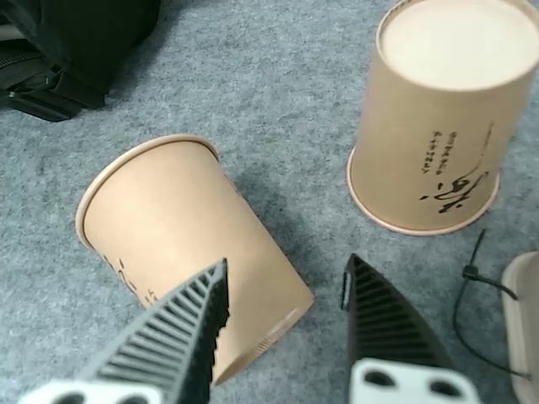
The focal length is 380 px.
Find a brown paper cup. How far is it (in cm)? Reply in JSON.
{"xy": [163, 214], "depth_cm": 15.1}
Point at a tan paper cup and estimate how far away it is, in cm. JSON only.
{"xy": [436, 128], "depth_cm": 13.5}
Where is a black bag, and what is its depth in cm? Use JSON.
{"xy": [64, 48], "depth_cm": 23.6}
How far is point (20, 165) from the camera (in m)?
0.277
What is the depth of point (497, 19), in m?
0.131
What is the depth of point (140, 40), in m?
0.311
